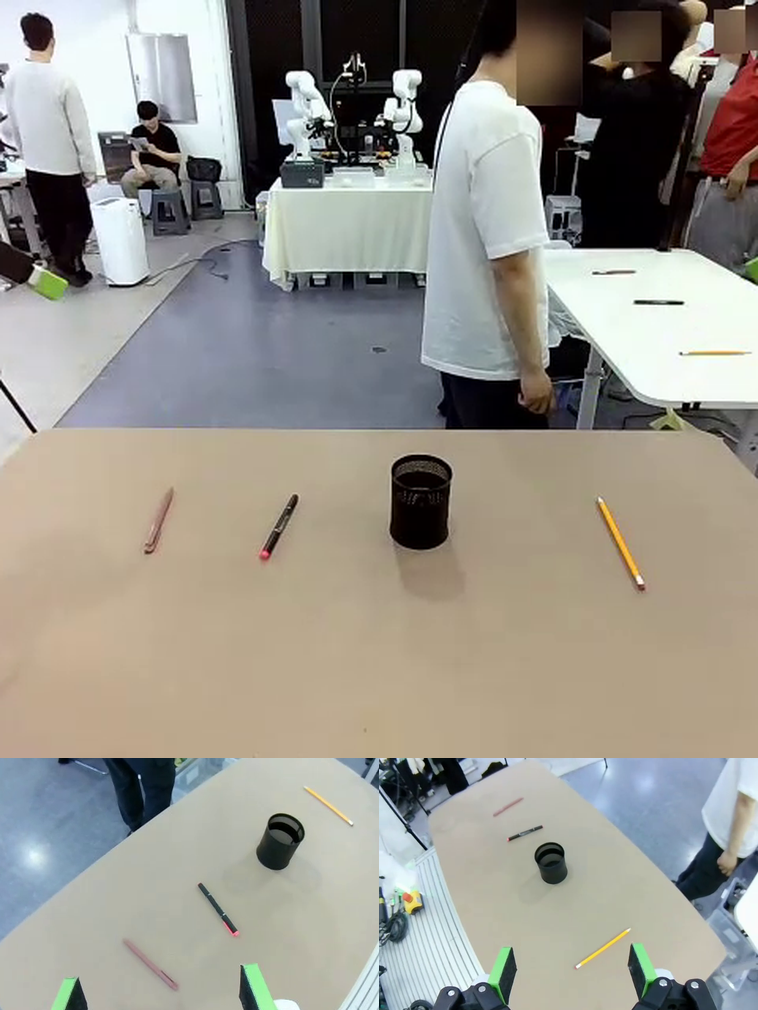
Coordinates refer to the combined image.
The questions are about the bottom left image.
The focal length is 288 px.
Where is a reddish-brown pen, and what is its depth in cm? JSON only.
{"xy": [150, 965], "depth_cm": 53.7}
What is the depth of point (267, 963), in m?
0.528
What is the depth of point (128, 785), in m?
1.412
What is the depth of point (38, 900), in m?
1.665
